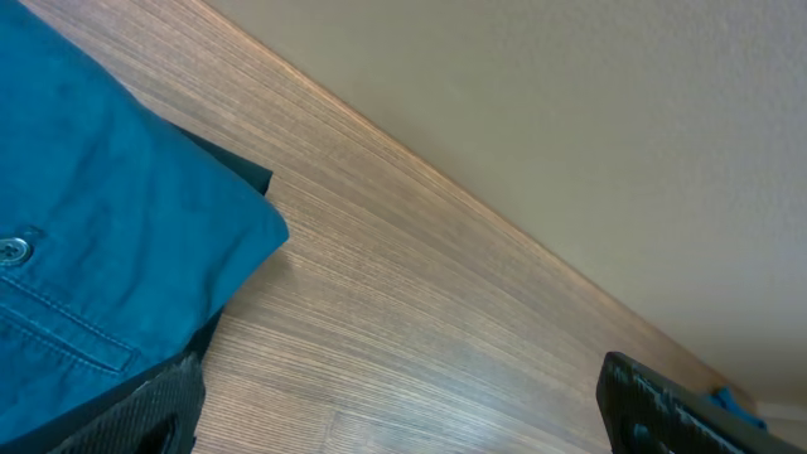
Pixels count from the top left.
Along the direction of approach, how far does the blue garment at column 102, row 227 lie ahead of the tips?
The blue garment at column 102, row 227: 4.6 inches.
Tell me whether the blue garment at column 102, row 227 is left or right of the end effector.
For the blue garment at column 102, row 227, it's left.
